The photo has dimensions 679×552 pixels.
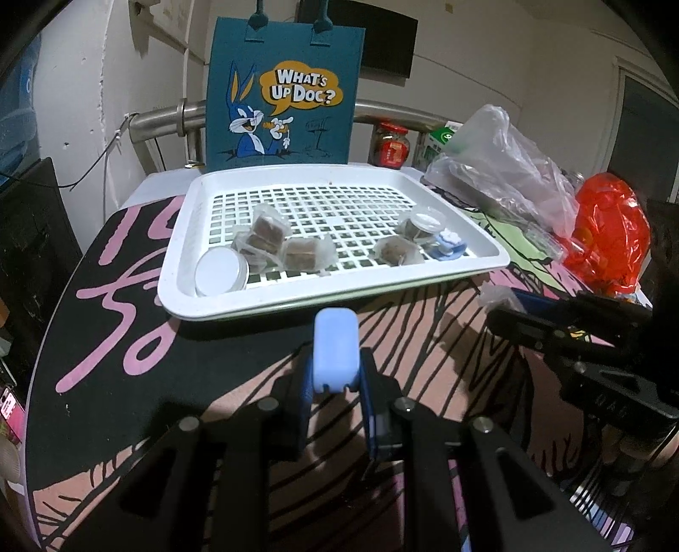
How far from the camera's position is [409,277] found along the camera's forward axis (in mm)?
174

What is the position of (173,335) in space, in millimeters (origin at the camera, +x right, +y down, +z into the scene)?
(-114, 34, 154)

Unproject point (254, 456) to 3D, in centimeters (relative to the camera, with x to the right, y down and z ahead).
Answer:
(-2.2, 4.5, 5.6)

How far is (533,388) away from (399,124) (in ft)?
1.959

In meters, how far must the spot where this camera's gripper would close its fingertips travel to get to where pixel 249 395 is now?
0.057

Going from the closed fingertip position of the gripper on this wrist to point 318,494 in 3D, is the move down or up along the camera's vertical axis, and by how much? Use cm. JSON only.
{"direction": "down", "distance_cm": 6.7}

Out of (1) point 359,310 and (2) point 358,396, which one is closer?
(2) point 358,396

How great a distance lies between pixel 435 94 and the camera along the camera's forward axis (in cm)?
140.3

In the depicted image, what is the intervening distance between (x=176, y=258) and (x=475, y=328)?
0.241m

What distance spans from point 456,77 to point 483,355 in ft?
6.986

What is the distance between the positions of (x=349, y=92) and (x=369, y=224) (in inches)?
11.11

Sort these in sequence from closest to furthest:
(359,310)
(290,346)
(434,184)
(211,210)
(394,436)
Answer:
1. (394,436)
2. (290,346)
3. (359,310)
4. (211,210)
5. (434,184)

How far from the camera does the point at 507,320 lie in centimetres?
12.9

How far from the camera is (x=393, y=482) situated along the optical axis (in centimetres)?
10.6

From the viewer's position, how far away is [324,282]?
0.520 ft

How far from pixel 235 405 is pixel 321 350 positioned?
0.067m

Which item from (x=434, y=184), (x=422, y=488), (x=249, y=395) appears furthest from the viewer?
(x=434, y=184)

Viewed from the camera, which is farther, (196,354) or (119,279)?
(119,279)

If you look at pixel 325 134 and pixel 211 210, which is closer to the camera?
pixel 211 210

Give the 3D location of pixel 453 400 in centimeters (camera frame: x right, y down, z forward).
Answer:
(7.6, 7.4, 14.6)

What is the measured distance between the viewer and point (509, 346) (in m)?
0.184

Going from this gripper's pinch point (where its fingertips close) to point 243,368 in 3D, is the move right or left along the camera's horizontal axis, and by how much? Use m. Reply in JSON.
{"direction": "left", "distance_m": 0.057}

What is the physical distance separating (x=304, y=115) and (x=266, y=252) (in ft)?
1.096

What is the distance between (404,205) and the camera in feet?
1.102

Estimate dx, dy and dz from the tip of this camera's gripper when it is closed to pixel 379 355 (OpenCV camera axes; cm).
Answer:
(2.9, 1.1, 3.8)

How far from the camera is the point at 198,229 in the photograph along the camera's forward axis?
0.225m

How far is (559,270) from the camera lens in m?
0.298
